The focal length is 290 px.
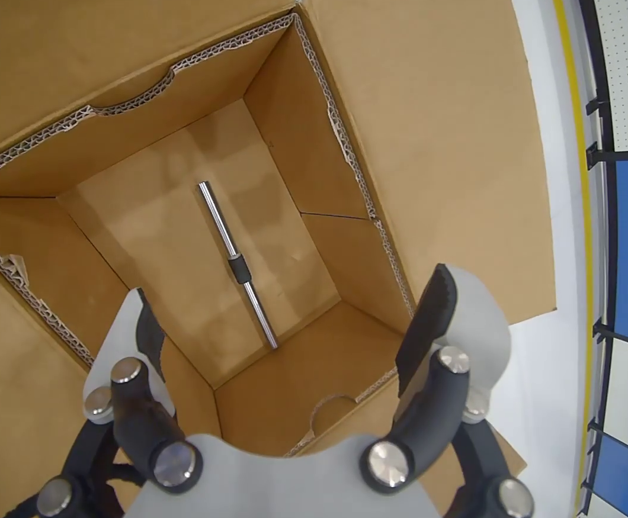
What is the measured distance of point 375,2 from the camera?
6.56 inches

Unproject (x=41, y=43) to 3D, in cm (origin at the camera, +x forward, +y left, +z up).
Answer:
(10.1, 11.3, 9.0)

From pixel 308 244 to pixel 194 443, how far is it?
0.332 m

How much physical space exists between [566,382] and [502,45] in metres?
3.020

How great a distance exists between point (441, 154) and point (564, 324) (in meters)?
2.569

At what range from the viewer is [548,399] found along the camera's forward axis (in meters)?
2.191

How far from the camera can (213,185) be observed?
31.7 centimetres

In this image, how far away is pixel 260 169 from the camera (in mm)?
337

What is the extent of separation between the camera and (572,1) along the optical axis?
1394 mm

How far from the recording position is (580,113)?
1.648 metres

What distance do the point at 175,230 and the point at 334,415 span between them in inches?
9.99

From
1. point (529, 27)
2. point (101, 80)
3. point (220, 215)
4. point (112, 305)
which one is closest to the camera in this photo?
point (101, 80)

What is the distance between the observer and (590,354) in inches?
92.02

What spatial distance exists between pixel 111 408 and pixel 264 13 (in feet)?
0.667

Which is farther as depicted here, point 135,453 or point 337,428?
point 337,428

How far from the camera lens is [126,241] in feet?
0.953

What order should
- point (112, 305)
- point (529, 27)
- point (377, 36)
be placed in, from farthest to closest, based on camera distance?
point (529, 27) > point (112, 305) > point (377, 36)

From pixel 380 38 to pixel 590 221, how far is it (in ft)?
8.166

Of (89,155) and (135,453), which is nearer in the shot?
(135,453)

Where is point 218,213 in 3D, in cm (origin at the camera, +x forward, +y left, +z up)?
(31.5, 10.8, 4.8)

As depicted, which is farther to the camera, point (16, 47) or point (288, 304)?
point (288, 304)

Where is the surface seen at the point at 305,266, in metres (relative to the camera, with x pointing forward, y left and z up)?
(0.390, 0.013, -0.015)

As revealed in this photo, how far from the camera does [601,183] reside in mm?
1744
